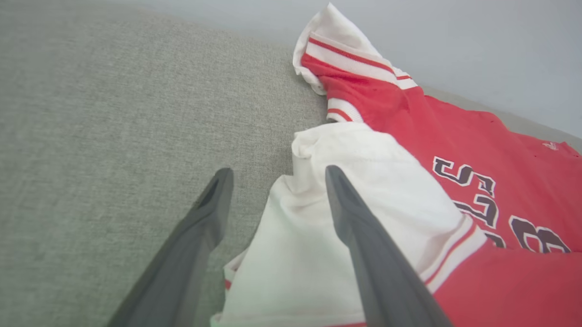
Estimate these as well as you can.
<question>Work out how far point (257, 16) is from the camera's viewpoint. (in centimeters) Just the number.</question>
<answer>35.2</answer>
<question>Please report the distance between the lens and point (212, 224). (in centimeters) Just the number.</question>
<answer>7.9</answer>
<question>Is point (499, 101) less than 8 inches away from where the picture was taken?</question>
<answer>No.</answer>
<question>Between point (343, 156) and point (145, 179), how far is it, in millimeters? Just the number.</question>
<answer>109</answer>
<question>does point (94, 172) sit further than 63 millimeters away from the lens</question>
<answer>Yes.</answer>
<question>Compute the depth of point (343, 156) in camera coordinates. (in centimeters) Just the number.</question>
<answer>13.3</answer>
